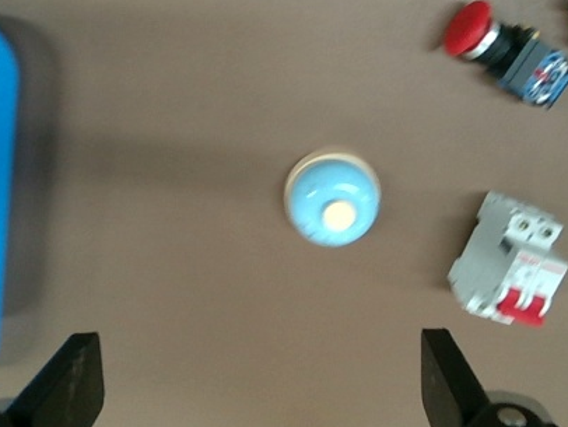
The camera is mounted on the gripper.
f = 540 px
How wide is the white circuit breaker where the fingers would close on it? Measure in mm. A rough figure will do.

roughly 66 millimetres

